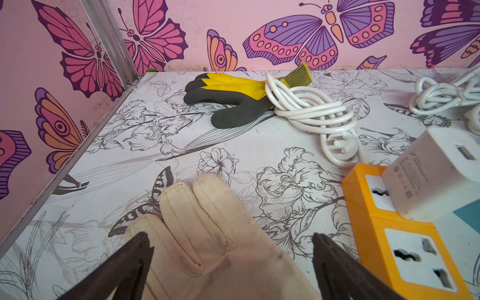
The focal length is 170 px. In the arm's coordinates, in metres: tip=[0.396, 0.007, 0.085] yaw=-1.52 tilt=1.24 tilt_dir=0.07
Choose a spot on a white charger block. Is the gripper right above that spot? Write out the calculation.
White charger block: at (432, 178)
Where the gripper would land: (235, 267)
Gap right in the image ≈ 0.144 m
Gap up in the image ≈ 0.039 m
Image right, in the arm's axes = (cos(yaw), sin(yaw)) = (cos(-1.52), sin(-1.52)) = (0.051, -0.999)
Image up, in the arm's axes = (-sin(yaw), cos(yaw)) = (0.999, 0.051)
Move = gap right * image right + gap up * image up = 0.144 * (0.051, -0.999) + 0.039 * (0.999, 0.051) = (0.046, -0.142) m
Target = tip + move = (0.396, 0.007) + (0.046, -0.142) = (0.442, -0.135) m
Distance to move = sqrt(0.046^2 + (-0.142)^2) = 0.149 m
Lined up (within 0.02 m)? 0.149 >= 0.02, so no
